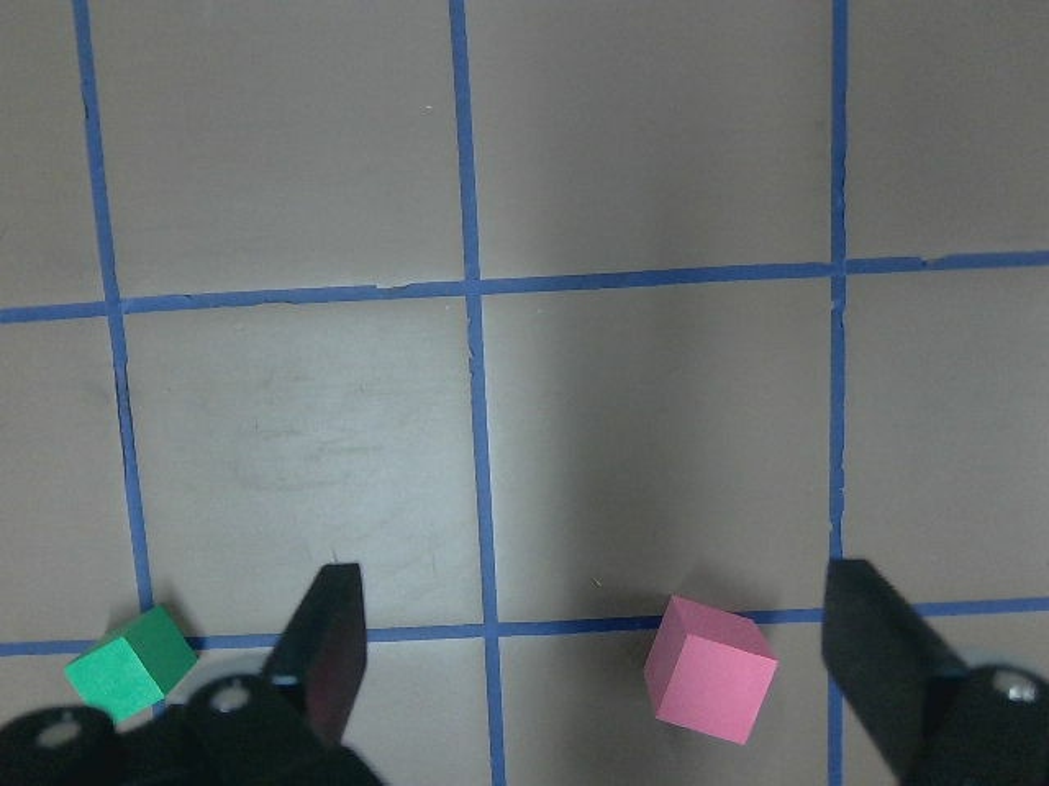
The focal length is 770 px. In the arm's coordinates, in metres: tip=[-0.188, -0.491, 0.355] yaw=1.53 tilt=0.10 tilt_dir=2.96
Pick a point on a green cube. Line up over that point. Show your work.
Green cube: at (136, 664)
Spot straight below the gripper: (560, 392)
Error right in the image ≈ -0.275 m
Error up in the image ≈ -0.166 m
Image right, in the arm's axes = (cos(yaw), sin(yaw)) = (cos(1.53), sin(1.53)) = (0.041, 0.999)
Image up, in the arm's axes = (-sin(yaw), cos(yaw)) = (-0.999, 0.041)
Move = error right * image right + error up * image up = -0.275 * (0.041, 0.999) + (-0.166) * (-0.999, 0.041) = (0.155, -0.282) m
Target = tip + move = (-0.188, -0.491) + (0.155, -0.282) = (-0.033, -0.773) m
Distance to move = sqrt(0.155^2 + (-0.282)^2) = 0.322 m
Already lined up (within 0.02 m)? 0.322 >= 0.02, so no
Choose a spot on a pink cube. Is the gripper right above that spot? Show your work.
Pink cube: at (712, 662)
Spot straight below the gripper: (560, 392)
Error right in the image ≈ 0.089 m
Error up in the image ≈ -0.162 m
Image right, in the arm's axes = (cos(yaw), sin(yaw)) = (cos(1.53), sin(1.53)) = (0.041, 0.999)
Image up, in the arm's axes = (-sin(yaw), cos(yaw)) = (-0.999, 0.041)
Move = error right * image right + error up * image up = 0.089 * (0.041, 0.999) + (-0.162) * (-0.999, 0.041) = (0.165, 0.082) m
Target = tip + move = (-0.188, -0.491) + (0.165, 0.082) = (-0.023, -0.409) m
Distance to move = sqrt(0.165^2 + 0.082^2) = 0.184 m
Lined up (within 0.02 m)? 0.184 >= 0.02, so no
